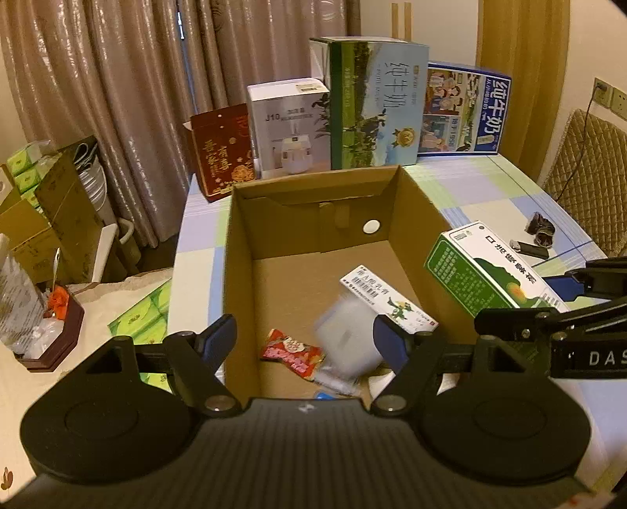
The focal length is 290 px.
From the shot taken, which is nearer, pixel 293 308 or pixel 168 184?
pixel 293 308

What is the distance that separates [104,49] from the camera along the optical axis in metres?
0.846

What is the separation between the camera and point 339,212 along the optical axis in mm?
379

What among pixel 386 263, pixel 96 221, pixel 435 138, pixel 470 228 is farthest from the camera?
pixel 96 221

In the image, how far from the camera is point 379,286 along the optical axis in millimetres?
340

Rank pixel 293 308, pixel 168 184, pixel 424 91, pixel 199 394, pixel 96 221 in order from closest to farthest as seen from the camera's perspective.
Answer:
pixel 199 394 → pixel 293 308 → pixel 424 91 → pixel 96 221 → pixel 168 184

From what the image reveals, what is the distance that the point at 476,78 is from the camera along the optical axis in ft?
1.638

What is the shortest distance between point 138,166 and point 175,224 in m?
0.432

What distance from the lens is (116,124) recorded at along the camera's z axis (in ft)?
3.656

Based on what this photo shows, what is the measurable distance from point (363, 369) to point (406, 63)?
0.502 m

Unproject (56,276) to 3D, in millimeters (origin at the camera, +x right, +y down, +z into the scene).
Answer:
(-805, 92, 684)

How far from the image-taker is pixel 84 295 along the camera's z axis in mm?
728

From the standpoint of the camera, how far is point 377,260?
0.407m

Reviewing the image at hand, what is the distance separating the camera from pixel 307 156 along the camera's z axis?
0.529 meters

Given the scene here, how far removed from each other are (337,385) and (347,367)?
0.080 feet

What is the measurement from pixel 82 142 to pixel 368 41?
1304 mm

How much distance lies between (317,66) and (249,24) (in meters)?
0.905

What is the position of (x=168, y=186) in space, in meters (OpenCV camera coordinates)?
(-0.753, -0.335, 1.456)

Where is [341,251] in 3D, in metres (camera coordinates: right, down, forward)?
(0.050, 0.006, 0.422)

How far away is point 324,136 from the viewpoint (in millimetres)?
510

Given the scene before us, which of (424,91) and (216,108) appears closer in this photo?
(424,91)

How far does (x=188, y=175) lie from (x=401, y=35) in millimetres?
1231

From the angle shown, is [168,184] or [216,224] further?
[168,184]
